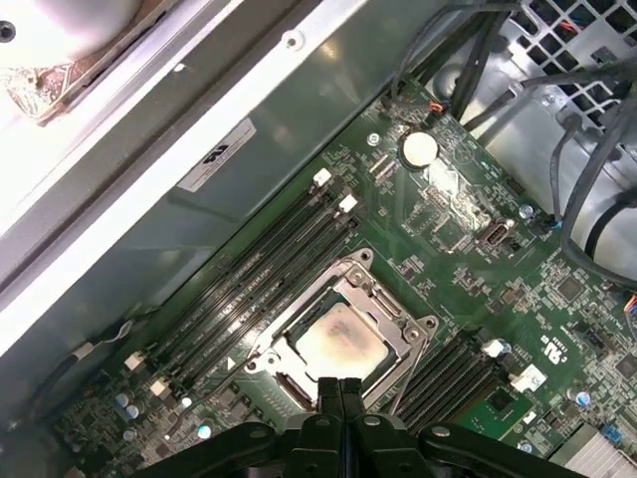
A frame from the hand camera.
<question>I'm trying to tell which is farther from the camera, the surface at (x=620, y=67) or the surface at (x=454, y=18).</question>
<answer>The surface at (x=454, y=18).</answer>
<question>Measure the straight-line distance from the surface at (x=558, y=134) to the surface at (x=450, y=37).</question>
<answer>About 9.3cm.</answer>
<question>Is the surface at (x=104, y=225) less than 4cm out from the lens? Reply YES or NO.</question>
<answer>NO.</answer>
<question>In this picture, how far from the camera is the surface at (x=405, y=106)?</question>
<answer>About 23.5cm.</answer>
<question>Give me the direct distance from the surface at (x=405, y=106) to the surface at (x=456, y=112).</question>
<answer>About 3.5cm.</answer>
